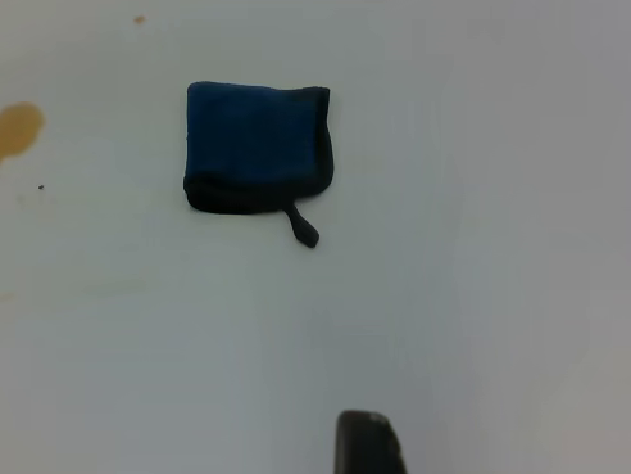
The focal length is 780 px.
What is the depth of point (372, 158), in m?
0.594
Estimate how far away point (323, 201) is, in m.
0.576
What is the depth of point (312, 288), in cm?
53.7
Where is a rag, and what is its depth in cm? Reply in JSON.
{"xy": [255, 145], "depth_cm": 58.7}
